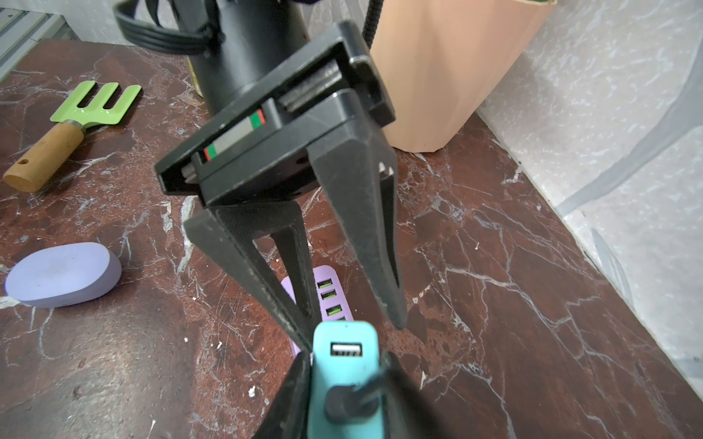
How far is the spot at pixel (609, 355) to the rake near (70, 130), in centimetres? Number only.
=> 59.8
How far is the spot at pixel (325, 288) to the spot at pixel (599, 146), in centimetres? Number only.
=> 41.2
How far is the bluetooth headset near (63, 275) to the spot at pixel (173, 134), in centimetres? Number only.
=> 18.8
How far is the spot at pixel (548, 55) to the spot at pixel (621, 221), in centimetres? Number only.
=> 25.4
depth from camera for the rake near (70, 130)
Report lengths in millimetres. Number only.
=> 259
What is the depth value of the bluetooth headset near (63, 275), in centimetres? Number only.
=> 18.0
